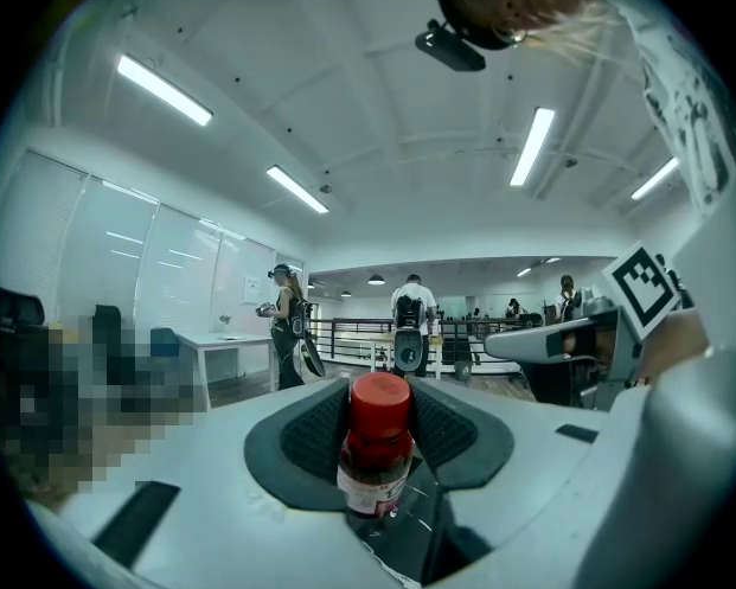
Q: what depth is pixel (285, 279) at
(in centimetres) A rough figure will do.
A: 194 centimetres
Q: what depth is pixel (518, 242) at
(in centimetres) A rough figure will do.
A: 264 centimetres
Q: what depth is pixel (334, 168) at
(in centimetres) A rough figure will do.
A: 290 centimetres
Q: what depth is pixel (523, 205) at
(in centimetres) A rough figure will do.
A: 262 centimetres
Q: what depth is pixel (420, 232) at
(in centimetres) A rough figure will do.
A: 335 centimetres
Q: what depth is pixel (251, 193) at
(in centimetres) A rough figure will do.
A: 271 centimetres
